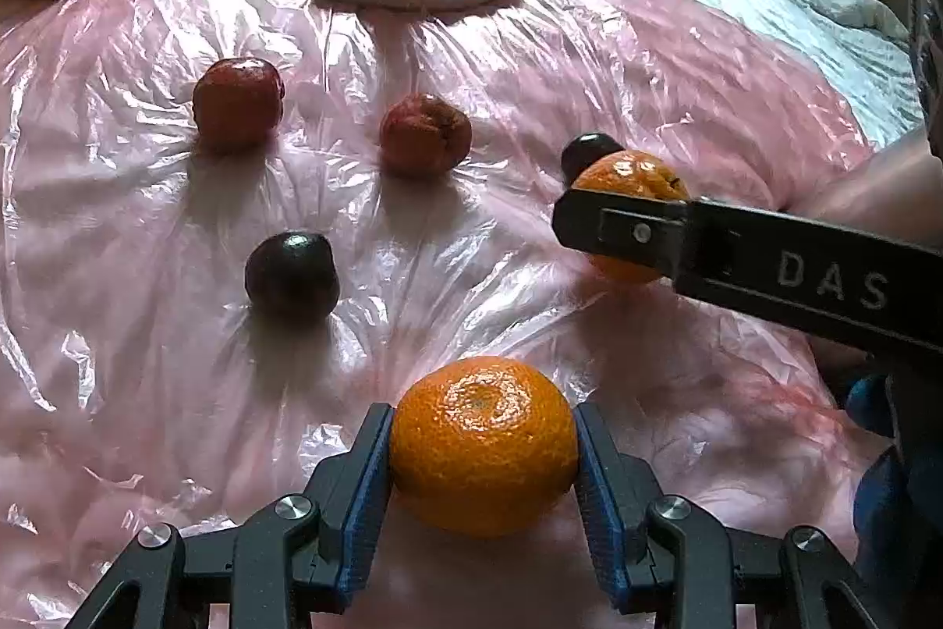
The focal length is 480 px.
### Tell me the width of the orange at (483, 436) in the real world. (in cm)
4.3 centimeters

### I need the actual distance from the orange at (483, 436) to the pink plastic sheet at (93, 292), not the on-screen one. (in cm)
12.2 centimeters

